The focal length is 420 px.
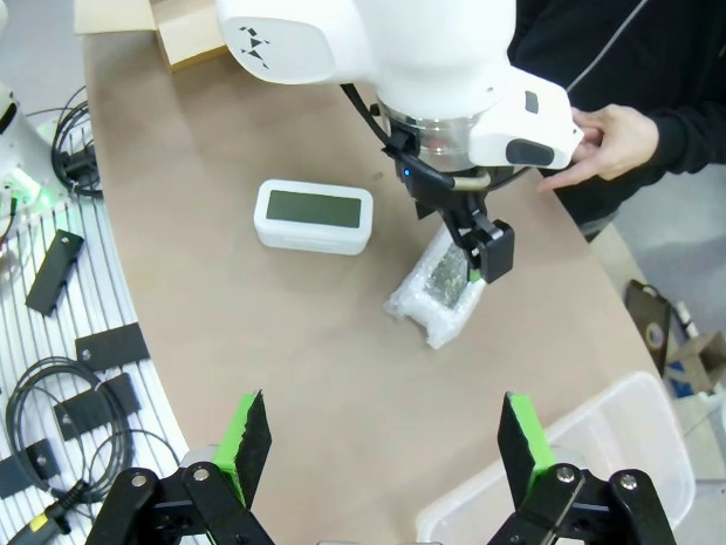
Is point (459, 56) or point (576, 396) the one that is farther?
point (576, 396)

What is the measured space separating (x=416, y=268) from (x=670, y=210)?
83.11 inches

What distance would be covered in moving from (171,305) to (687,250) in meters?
2.326

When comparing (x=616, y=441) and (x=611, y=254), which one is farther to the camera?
(x=611, y=254)

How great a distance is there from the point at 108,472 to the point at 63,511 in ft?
0.336

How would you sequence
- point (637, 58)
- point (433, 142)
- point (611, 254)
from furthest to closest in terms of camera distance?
point (611, 254)
point (637, 58)
point (433, 142)

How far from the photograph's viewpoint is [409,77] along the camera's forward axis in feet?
0.690

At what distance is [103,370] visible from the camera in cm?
55.0

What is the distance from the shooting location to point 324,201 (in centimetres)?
49.2

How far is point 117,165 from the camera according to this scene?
1.735 feet

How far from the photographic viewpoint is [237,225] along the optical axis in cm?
51.7

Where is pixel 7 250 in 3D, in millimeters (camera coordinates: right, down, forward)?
(-671, -46, 601)

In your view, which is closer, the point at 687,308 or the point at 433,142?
the point at 433,142

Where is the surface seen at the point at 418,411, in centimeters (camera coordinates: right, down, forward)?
(6.3, 15.7, 46.1)

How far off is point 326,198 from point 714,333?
71.22 inches

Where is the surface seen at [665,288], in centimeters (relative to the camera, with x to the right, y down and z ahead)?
(142.7, 7.0, 164.7)

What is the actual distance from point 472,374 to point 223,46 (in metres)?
0.523

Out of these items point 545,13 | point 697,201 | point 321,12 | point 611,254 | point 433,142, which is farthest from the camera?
point 697,201

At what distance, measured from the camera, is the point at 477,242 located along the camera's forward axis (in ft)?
1.090

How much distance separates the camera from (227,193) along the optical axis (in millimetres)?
532

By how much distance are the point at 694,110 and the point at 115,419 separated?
3.059 feet

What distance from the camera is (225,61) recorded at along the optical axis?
0.620m

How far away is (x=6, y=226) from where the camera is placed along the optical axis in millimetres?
583
